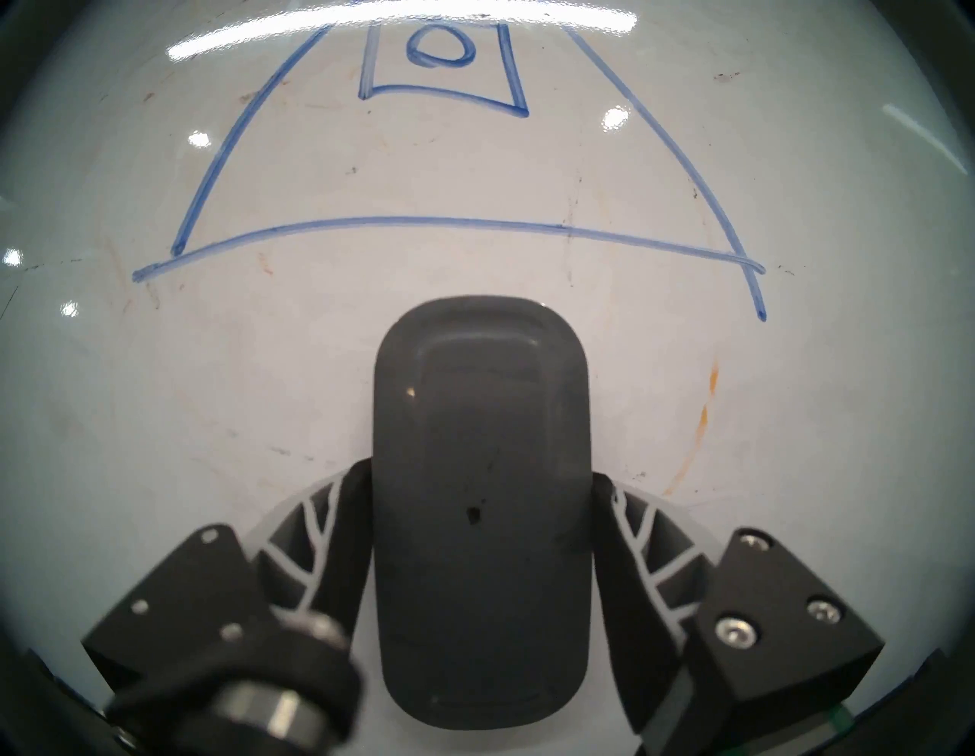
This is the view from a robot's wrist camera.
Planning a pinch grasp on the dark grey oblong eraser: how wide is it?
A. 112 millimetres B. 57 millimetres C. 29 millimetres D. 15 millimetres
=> B. 57 millimetres
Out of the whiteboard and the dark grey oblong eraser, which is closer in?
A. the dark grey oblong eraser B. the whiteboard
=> A. the dark grey oblong eraser
